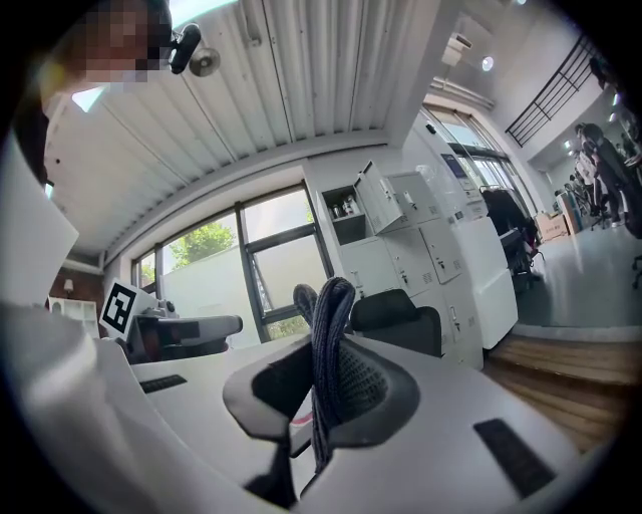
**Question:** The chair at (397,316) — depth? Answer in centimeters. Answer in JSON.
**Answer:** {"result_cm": 72}

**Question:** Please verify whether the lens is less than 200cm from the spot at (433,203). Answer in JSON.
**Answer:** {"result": true}

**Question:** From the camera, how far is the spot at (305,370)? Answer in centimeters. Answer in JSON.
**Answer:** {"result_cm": 9}

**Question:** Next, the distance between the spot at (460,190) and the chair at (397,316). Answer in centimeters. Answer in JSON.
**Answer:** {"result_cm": 222}

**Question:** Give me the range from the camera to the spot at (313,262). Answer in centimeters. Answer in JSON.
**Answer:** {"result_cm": 183}

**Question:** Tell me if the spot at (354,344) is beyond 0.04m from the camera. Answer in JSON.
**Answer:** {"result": true}

